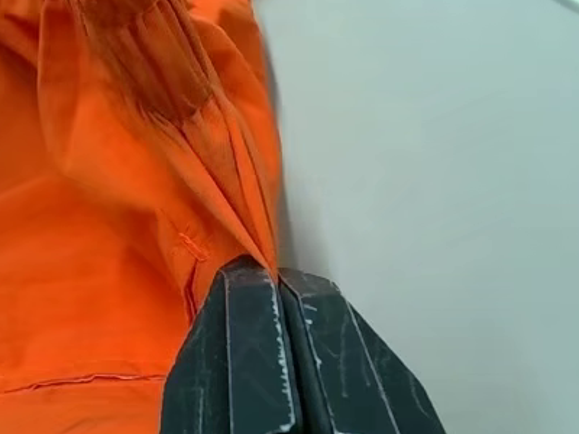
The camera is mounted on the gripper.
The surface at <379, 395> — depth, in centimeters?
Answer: 6.3 cm
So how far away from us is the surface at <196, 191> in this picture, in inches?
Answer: 4.0 in
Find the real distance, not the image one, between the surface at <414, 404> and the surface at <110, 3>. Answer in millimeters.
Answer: 77 mm
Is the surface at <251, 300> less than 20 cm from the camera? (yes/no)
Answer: Yes
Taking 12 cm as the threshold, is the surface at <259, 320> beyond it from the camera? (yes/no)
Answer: No
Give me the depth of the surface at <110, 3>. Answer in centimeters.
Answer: 9.4 cm
